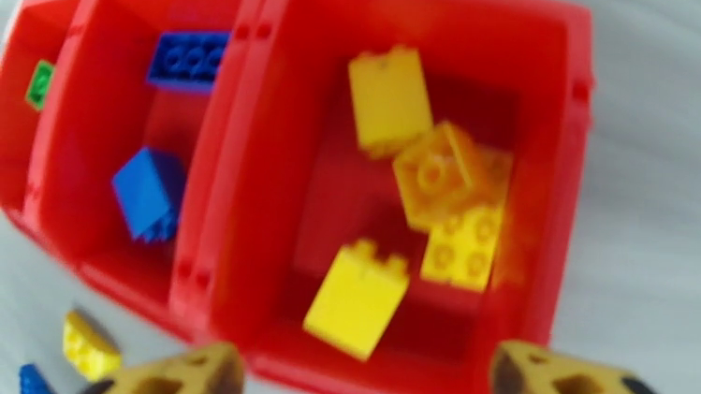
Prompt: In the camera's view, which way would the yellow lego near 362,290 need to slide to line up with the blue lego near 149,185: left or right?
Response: left

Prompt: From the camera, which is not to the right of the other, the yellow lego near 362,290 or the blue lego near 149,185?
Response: the blue lego

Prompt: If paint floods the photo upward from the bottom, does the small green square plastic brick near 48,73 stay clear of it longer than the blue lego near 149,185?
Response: yes

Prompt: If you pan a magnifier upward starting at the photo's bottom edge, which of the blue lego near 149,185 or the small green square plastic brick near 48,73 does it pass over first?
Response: the blue lego

